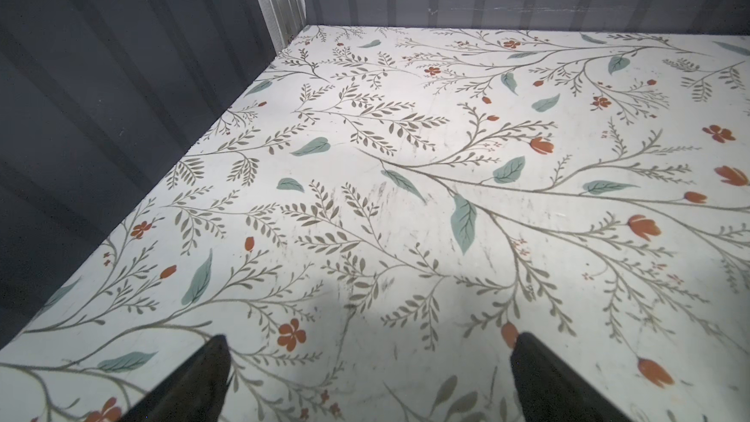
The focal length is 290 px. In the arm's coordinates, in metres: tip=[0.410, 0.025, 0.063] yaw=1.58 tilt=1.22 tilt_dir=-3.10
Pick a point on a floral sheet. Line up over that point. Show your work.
Floral sheet: pixel (440, 191)
Where the gripper would land: (380, 386)
Gap right in the picture ~ 0.044 m
Gap up in the picture ~ 0.102 m
Picture right, in the arm's axes = (cos(yaw), sin(yaw)) = (cos(1.58), sin(1.58)) = (-0.009, 1.000)
Picture up, in the arm's axes = (-sin(yaw), cos(yaw)) = (-1.000, -0.009)
Move = gap right * picture right + gap up * picture up = 0.044 * (-0.009, 1.000) + 0.102 * (-1.000, -0.009) = (-0.102, 0.043) m
Goal = tip + move = (0.410, 0.025) + (-0.102, 0.043) = (0.308, 0.068) m
Length of the move = sqrt((-0.102)**2 + 0.043**2) = 0.111 m
Already lined up (within 0.02 m)? 0.111 >= 0.02, so no
